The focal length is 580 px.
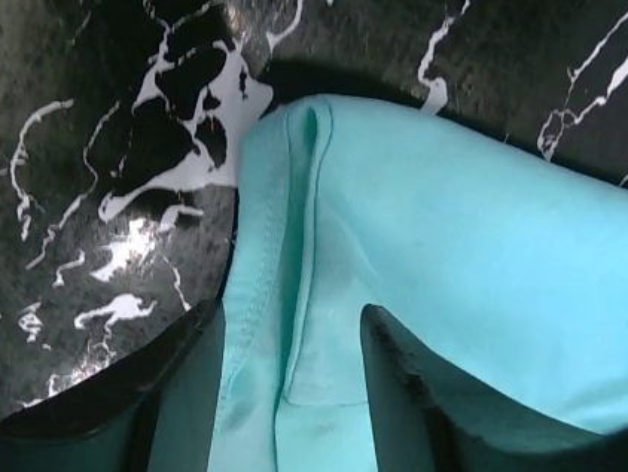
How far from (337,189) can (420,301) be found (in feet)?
0.193

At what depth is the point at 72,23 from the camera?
128 mm

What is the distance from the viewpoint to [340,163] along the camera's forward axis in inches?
6.33

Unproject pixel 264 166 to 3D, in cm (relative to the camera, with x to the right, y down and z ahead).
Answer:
(-1.4, -1.9, 15.7)

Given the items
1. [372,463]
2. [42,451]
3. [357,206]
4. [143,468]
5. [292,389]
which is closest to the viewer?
[42,451]

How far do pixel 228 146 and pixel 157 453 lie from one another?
0.303 ft

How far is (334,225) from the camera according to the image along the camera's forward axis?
0.560 ft

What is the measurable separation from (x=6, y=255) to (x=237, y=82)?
7.6cm

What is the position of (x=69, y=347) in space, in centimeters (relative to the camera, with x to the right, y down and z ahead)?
(-7.4, 3.4, 17.3)

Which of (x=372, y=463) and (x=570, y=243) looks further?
(x=372, y=463)

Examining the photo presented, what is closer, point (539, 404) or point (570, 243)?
point (570, 243)

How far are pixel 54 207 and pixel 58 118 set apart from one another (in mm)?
25

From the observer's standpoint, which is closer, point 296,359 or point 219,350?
point 219,350

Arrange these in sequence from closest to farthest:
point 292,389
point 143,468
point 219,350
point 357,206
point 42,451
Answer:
point 42,451, point 143,468, point 219,350, point 357,206, point 292,389

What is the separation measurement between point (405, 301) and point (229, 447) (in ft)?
0.273

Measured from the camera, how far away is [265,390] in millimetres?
199

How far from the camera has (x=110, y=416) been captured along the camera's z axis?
0.243 ft

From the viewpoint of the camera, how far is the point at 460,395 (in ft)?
0.287

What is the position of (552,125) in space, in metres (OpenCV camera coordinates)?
(0.077, -0.035, 0.187)

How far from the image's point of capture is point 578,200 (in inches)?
7.95

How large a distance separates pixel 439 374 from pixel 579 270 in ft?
0.489

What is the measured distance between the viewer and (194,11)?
13.5cm

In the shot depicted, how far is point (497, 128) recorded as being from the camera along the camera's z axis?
18.1cm
